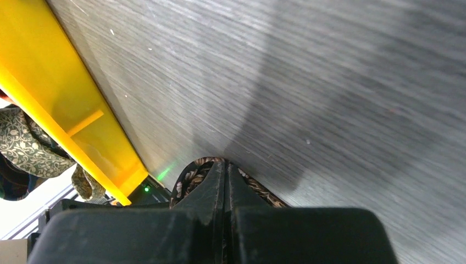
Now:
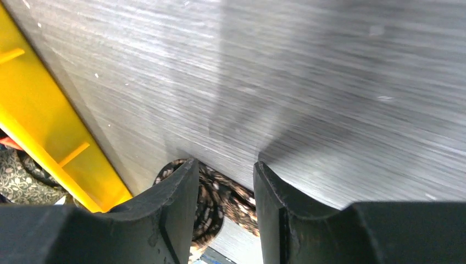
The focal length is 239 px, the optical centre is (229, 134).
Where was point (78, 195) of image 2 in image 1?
[87, 167]
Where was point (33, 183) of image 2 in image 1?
[39, 149]
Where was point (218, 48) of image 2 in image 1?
[326, 3]
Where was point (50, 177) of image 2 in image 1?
[58, 146]
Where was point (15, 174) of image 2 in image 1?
[20, 137]
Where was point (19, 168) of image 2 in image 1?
[25, 131]
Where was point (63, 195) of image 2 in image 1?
[73, 164]
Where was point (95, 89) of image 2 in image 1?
[111, 50]
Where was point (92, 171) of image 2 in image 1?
[105, 142]
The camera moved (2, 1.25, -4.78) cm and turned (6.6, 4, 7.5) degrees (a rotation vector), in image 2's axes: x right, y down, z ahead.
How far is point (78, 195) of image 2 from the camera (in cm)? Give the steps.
Same point in image 1: (87, 167)
Lens distortion: small
Without the rotation = (87, 167) rotated by (-6.6, -4, -7.5) degrees = (67, 219)
Shift in y = 219 − 195 = 24 px
Pixels from centre = 219 − 134 = 85 px
Depth = (focal length × move down − pixels from centre × move ahead) / shift = (239 × 1.25 − 85 × (-4.78)) / 24 = (298.75 − (-406.3)) / 24 = 705.05 / 24 = 29.4 cm
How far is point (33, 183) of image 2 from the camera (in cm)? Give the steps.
Same point in image 1: (39, 149)
Lens distortion: small
Without the rotation = (39, 149) rotated by (-6.6, -4, -7.5) degrees = (12, 207)
Shift in y = 207 − 183 = 24 px
Pixels from centre = 207 − 134 = 73 px
Depth = (focal length × move down − pixels from centre × move ahead) / shift = (239 × 1.25 − 73 × (-4.78)) / 24 = (298.75 − (-348.94)) / 24 = 647.69 / 24 = 27.0 cm
